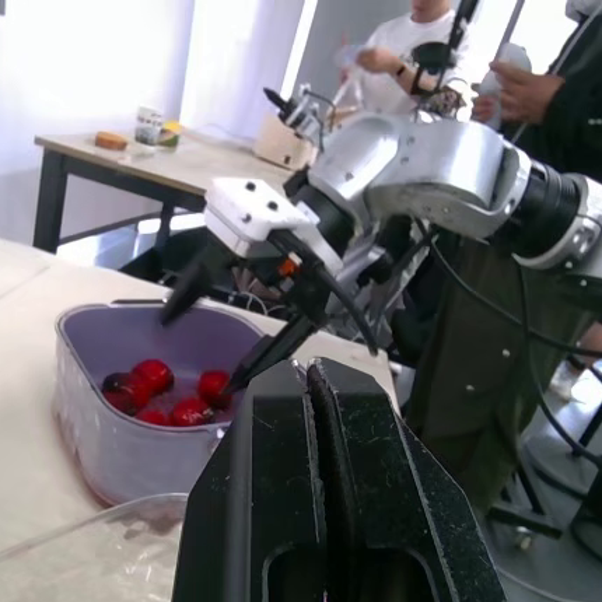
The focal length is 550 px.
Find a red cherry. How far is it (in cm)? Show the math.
Location: (213, 381)
Edges: (214, 371), (214, 406)
Apparent size = 406 - 371 = 35 px
Real size ≈ 2.5 cm
Depth = focal length · real size / apparent size = 550 · 2.5 / 35 = 39.3 cm
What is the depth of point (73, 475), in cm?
33.5
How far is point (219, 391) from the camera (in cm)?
37.9
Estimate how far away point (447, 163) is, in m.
0.326
